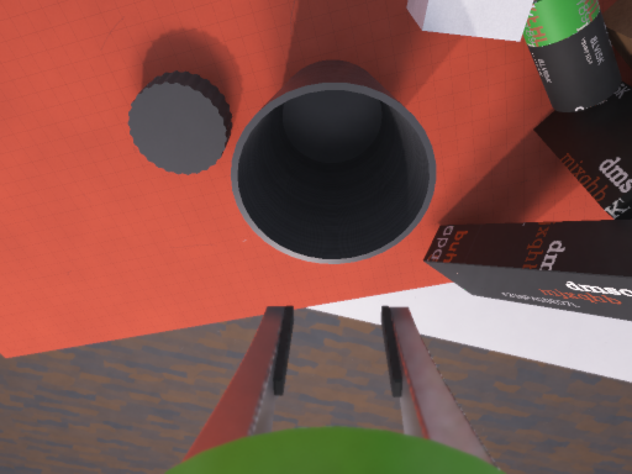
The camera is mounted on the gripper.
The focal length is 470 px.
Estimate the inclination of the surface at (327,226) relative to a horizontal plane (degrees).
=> 80
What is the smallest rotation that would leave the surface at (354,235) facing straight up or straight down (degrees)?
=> 80
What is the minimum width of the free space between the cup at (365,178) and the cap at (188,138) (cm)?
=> 2
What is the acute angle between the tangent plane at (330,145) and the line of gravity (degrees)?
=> 90
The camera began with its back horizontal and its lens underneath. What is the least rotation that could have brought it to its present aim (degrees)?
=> 36
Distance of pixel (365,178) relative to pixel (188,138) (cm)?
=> 10
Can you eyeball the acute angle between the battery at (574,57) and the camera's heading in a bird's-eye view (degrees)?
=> 36
